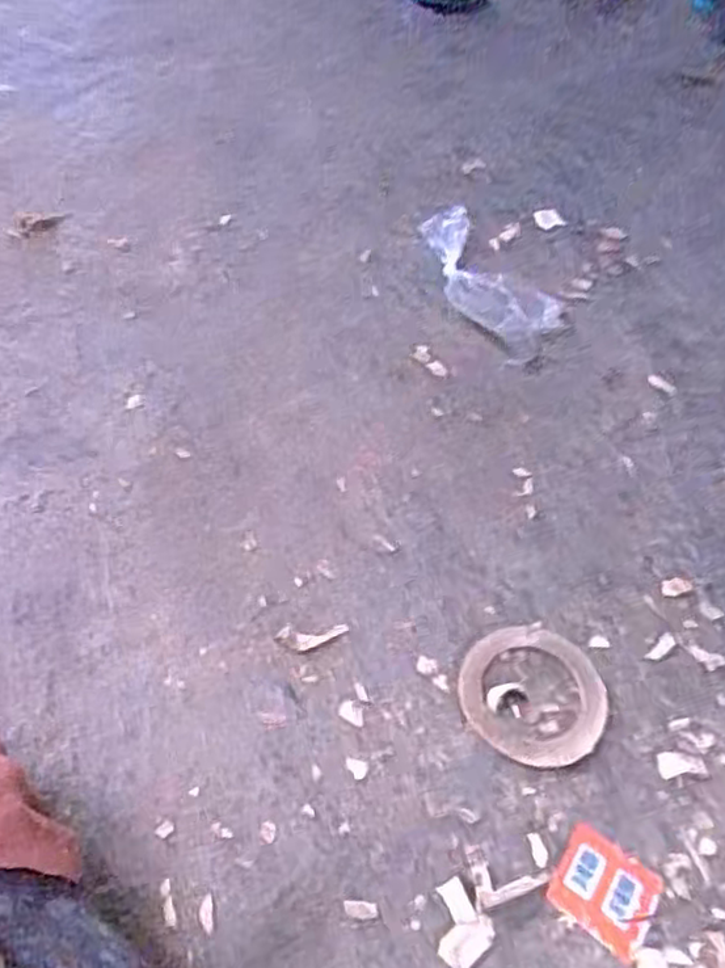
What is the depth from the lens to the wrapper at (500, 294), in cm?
74.7
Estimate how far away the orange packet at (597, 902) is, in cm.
50.0
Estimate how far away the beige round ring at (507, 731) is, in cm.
56.0
